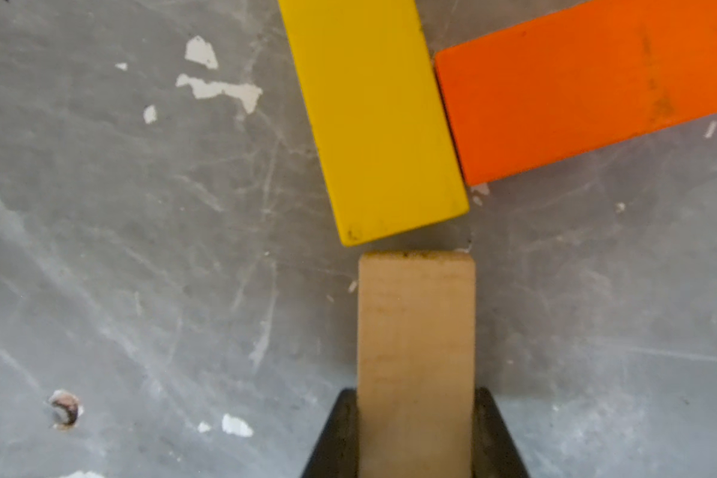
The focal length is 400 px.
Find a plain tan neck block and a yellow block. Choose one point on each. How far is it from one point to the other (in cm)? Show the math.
Plain tan neck block: pixel (415, 287), depth: about 8.3 cm
Yellow block: pixel (387, 155), depth: about 8.9 cm
Gap across the image: about 2.7 cm
Depth gap = 8.9 - 8.3 = 0.6 cm
Straight-line distance = sqrt(gap across the image^2 + depth gap^2) = sqrt(2.7^2 + 0.6^2) = 2.8 cm
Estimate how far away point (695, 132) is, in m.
0.097
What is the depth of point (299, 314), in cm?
10.7
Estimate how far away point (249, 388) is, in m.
0.109
